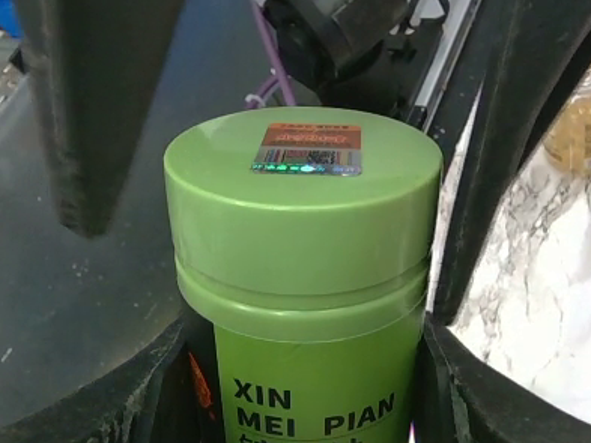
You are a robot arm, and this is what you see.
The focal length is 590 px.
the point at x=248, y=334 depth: 98 mm
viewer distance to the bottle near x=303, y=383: 101 mm
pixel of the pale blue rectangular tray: not in frame
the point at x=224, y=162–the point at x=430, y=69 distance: 422 mm
